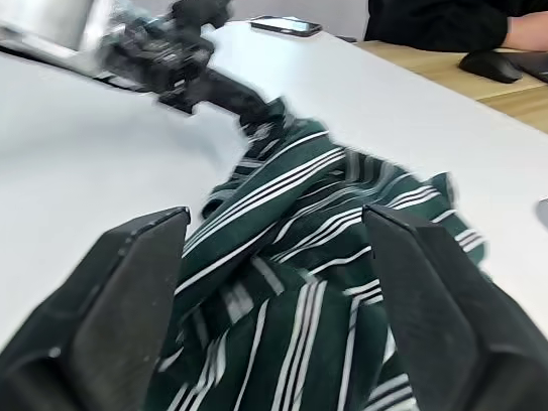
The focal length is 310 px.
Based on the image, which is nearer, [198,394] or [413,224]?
[413,224]

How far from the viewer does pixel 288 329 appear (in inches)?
6.29

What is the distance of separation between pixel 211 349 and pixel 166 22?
0.241m

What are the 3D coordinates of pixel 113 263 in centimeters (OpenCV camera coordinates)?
(-3.3, 1.2, 6.2)

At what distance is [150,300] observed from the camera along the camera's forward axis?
2.91 inches

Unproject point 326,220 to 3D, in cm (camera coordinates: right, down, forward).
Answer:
(3.6, 1.0, 21.0)

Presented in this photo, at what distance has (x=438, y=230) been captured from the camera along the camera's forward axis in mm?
74

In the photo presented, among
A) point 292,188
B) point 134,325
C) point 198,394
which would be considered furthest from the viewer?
point 292,188

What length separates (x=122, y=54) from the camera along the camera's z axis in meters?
0.231

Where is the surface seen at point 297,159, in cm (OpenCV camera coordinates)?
(1.7, -3.3, 22.1)

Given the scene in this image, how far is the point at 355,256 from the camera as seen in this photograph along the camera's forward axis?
0.652 ft

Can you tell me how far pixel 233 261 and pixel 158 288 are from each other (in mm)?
102

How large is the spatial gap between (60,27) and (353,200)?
0.783 feet

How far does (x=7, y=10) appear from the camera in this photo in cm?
19.1

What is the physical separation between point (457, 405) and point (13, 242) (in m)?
0.297

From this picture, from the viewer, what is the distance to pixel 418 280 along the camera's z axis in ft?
0.226

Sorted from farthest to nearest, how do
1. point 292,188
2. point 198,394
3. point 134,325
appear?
1. point 292,188
2. point 198,394
3. point 134,325

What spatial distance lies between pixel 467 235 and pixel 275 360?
170mm

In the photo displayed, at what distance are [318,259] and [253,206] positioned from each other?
5.5 centimetres

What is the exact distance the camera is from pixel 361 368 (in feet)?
0.492

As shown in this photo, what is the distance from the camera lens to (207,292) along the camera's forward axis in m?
0.176

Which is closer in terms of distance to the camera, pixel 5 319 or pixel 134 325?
pixel 134 325

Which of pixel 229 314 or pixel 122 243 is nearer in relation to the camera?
pixel 122 243
